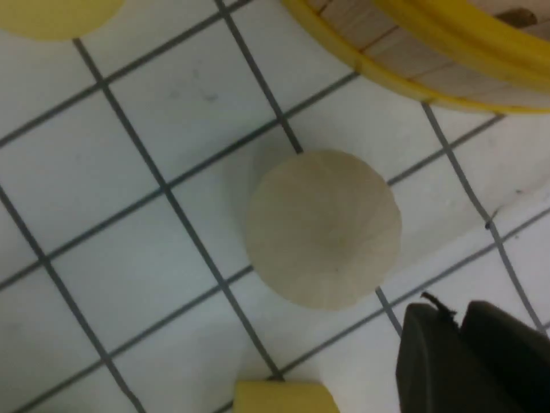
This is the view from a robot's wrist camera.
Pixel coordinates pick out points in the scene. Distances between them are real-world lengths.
**Question:** distance from the spot at pixel column 412, row 292 to the spot at pixel column 52, row 376? Reply in plain English.
**Answer:** About 0.136m.

**Question:** What depth would a depth sensor at the camera report for the spot at pixel column 521, row 279? Reply in plain English.
**Answer:** It's roughly 0.206m from the lens.

**Question:** The spot at pixel column 521, row 279 to the spot at pixel column 517, row 365, how far? Reply in plain English.
**Answer:** Best guess: 0.123m.

